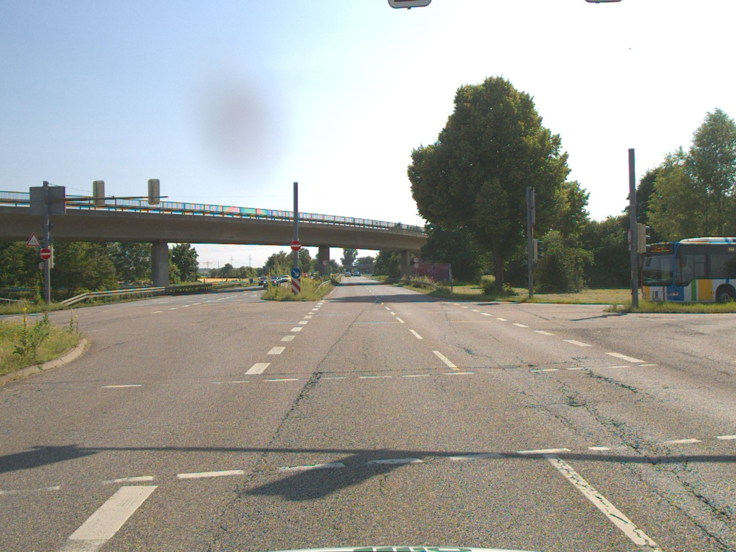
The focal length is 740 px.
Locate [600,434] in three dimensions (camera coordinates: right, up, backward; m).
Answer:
(2.30, -1.49, -7.34)

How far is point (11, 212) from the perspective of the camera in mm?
54421

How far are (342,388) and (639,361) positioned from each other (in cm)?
581

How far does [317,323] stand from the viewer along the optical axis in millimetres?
23484

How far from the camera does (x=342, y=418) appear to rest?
785 centimetres

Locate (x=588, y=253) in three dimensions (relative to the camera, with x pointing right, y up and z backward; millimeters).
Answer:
(18988, 1843, -63814)

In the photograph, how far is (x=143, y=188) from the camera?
40.9 m

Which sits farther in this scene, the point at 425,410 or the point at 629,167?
the point at 629,167

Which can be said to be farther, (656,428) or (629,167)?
(629,167)

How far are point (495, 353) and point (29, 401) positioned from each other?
28.0ft

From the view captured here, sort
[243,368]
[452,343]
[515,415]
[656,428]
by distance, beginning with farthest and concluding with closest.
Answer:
1. [452,343]
2. [243,368]
3. [515,415]
4. [656,428]

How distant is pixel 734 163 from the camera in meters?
46.5

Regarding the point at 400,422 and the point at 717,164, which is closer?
the point at 400,422

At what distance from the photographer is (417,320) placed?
24.8 metres

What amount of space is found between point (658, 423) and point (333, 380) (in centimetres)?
469

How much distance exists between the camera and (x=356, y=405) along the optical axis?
882 cm

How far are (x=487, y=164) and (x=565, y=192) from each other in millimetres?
5857

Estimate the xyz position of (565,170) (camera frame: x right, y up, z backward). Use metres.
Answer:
(13.63, 6.95, -51.15)

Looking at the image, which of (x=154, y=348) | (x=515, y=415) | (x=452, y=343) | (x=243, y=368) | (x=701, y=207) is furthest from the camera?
(x=701, y=207)

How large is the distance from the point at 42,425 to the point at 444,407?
4.35 m

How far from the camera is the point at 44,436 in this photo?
711 cm

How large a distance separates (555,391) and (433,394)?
5.50 ft

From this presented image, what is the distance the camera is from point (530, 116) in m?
52.0
